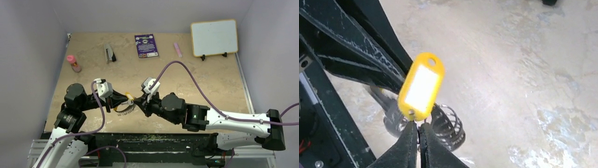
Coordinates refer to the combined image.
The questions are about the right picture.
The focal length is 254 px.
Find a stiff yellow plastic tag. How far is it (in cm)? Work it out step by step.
Pixel: (420, 84)
Edges: (405, 80), (437, 93)
Size in pixels = sqrt((437 - 405)^2 + (93 - 80)^2) = 35 px
Real size ≈ 2.1 cm
Depth = focal length * real size / size in pixels = 254 * 2.1 / 35 = 15.2 cm
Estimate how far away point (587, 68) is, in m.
0.441
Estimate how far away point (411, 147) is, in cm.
10.3
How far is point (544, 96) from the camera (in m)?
0.428
